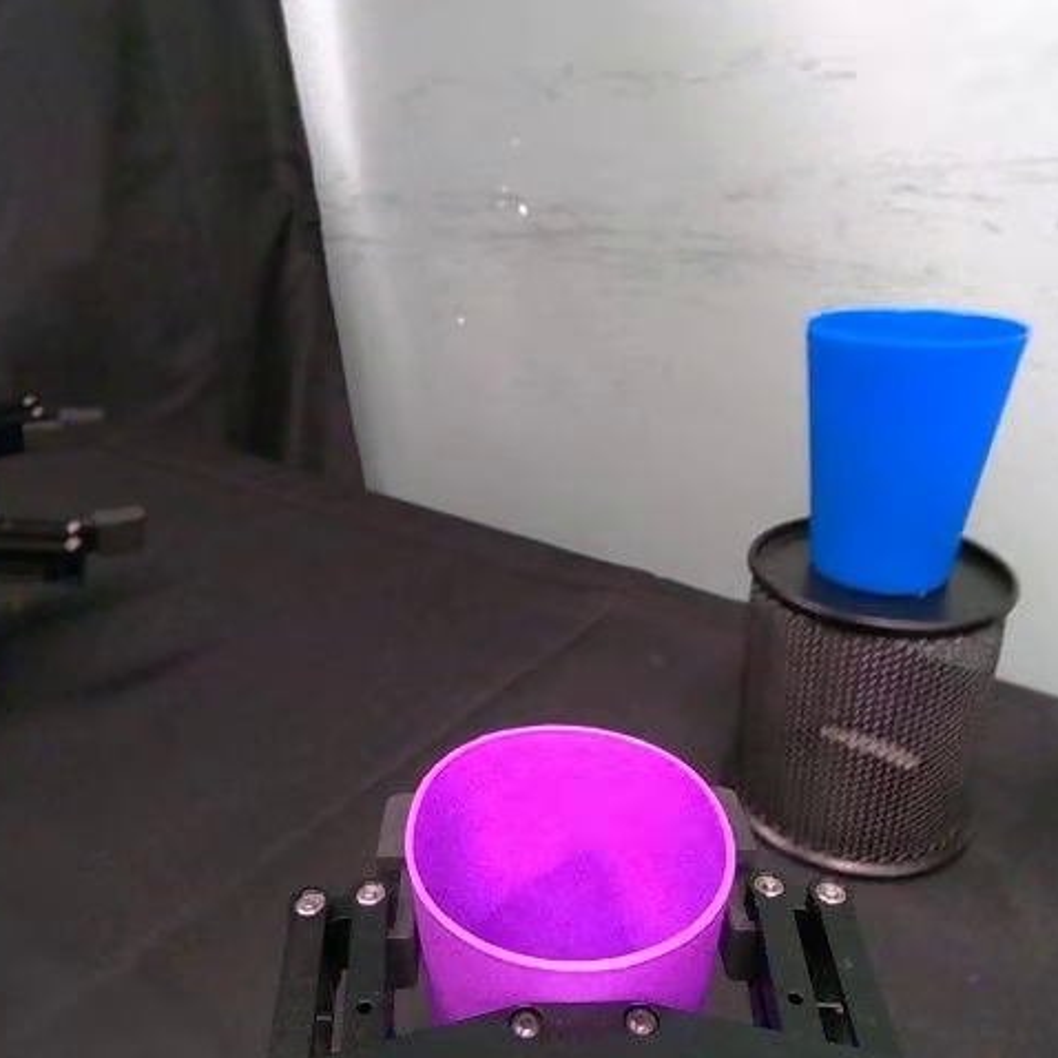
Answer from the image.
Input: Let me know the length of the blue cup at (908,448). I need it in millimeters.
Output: 98 mm
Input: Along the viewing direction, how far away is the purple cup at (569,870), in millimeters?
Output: 168 mm
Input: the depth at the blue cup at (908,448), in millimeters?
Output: 252 mm
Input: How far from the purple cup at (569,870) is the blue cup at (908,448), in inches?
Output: 6.4 in
